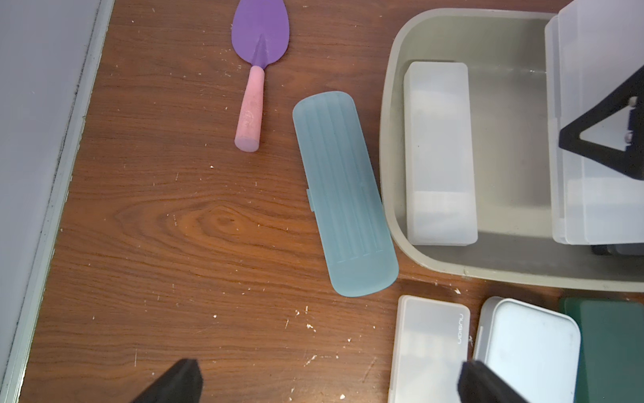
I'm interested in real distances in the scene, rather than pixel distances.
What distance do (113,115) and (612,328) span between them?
0.606 meters

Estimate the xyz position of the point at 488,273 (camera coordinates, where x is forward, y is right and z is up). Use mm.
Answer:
(235, 150, -60)

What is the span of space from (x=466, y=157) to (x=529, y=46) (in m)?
0.150

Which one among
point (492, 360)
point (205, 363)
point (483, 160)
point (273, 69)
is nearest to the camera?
point (492, 360)

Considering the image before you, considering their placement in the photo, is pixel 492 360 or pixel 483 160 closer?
pixel 492 360

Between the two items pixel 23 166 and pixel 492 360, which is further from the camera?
pixel 23 166

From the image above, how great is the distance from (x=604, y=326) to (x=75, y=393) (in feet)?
1.815

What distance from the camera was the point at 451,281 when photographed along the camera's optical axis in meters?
0.298

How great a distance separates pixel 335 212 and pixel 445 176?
125mm

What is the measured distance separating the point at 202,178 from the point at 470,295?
1.101ft

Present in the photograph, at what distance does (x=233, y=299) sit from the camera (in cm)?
30.0

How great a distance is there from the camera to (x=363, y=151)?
30.9 cm

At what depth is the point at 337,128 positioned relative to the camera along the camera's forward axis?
31.4cm

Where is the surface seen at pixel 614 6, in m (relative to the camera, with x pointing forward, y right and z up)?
(0.224, 0.250, 0.155)

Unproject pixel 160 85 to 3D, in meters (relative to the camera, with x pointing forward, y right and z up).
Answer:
(0.352, -0.206, 0.139)

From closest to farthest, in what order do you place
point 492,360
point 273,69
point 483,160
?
point 492,360
point 483,160
point 273,69

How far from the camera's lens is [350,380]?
28.2 cm

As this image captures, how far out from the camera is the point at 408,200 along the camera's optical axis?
297mm

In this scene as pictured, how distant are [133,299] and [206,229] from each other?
10.4 cm

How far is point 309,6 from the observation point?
370mm

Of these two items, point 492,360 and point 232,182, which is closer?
point 492,360

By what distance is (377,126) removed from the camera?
1.101ft

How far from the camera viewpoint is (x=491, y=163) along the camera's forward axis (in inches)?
12.49
